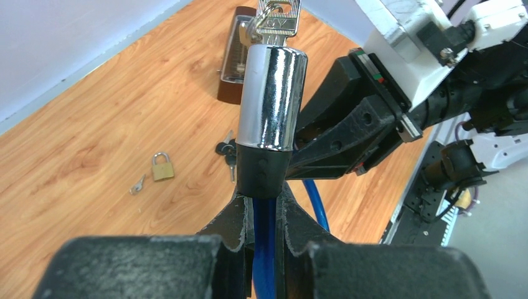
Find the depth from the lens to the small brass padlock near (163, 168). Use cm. In this image, the depth of the small brass padlock near (163, 168) is roughly 51.7 cm.
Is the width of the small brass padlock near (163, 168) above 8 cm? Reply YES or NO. NO
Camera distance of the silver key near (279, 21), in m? In camera coordinates, the silver key near (279, 21) has a depth of 0.107 m.
